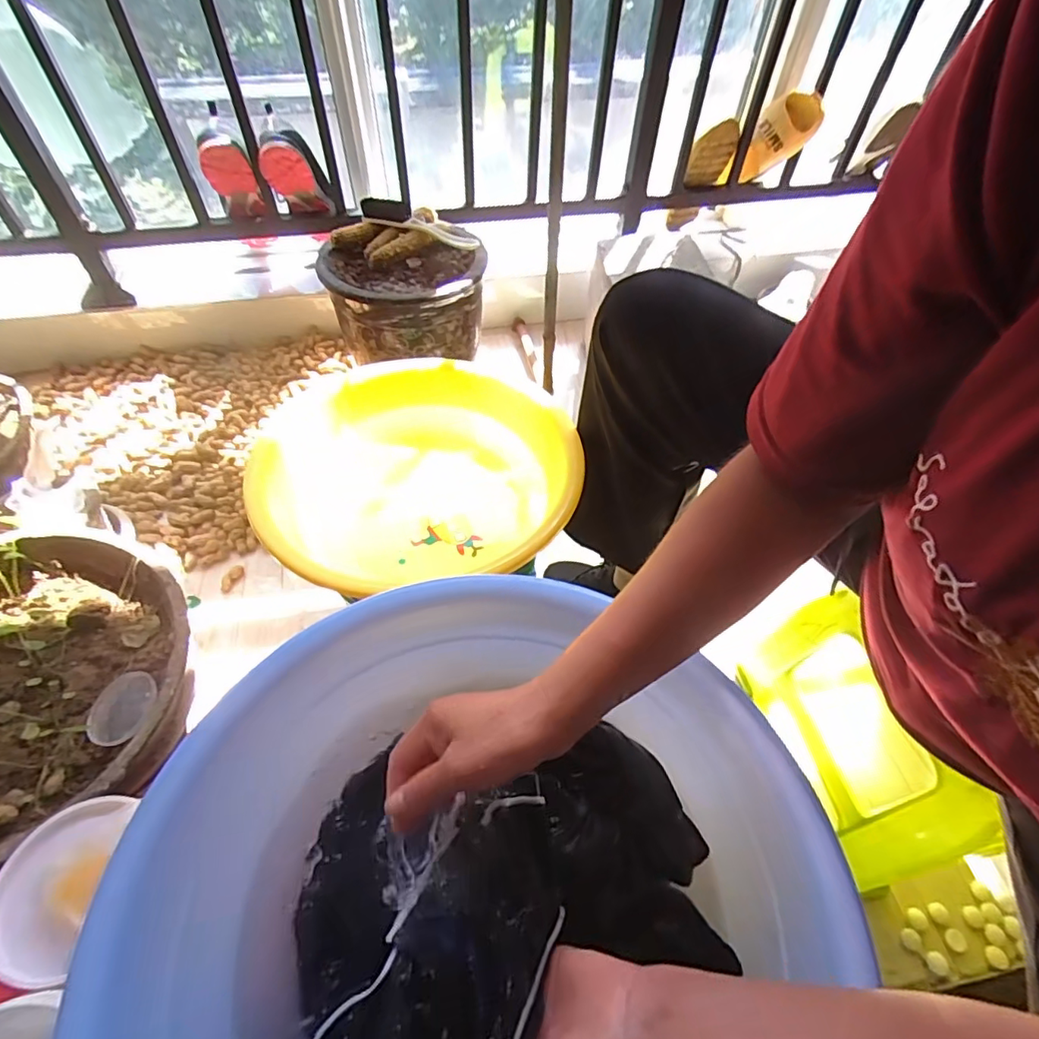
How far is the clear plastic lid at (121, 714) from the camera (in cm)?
55.3
